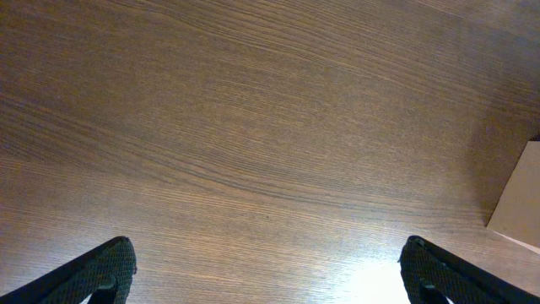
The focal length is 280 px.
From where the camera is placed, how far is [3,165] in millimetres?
272

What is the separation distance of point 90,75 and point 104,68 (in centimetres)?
1.5

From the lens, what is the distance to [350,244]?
34.3 centimetres

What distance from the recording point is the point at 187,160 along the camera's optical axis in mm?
302

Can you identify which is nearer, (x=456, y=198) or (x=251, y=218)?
(x=251, y=218)

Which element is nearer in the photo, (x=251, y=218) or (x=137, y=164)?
(x=137, y=164)

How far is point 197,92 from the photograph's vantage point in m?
0.30

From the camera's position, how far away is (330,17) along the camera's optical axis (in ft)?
1.04

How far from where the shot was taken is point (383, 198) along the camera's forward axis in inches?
13.62

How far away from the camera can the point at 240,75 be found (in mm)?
304

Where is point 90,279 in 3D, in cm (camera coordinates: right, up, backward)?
(-4.9, -3.4, -7.3)

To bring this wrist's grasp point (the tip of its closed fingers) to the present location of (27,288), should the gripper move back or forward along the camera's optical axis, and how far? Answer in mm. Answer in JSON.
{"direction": "back", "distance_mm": 35}

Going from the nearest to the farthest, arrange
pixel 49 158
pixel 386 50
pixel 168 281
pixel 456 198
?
pixel 49 158
pixel 168 281
pixel 386 50
pixel 456 198

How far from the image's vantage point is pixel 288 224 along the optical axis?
32.7cm

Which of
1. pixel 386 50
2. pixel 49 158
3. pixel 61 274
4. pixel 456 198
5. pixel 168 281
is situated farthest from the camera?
pixel 456 198

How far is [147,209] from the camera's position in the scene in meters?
0.30

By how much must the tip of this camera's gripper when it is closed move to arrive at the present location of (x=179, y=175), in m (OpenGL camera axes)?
(-0.100, 0.009, -0.206)

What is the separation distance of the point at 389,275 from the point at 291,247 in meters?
0.14

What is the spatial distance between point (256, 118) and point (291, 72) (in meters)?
0.07

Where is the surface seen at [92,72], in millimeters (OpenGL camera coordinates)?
(-184, 83, -279)

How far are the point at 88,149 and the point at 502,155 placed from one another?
0.52 metres

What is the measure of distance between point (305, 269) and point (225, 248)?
10.1 cm

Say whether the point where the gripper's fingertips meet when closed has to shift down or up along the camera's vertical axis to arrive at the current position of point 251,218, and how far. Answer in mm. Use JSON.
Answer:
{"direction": "down", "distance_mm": 42}

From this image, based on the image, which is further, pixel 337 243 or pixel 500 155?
pixel 500 155

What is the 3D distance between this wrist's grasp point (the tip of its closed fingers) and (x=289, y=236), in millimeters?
244

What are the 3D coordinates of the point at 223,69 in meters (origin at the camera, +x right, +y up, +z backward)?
(-0.053, 0.091, -0.300)

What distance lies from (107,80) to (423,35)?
37.2 centimetres
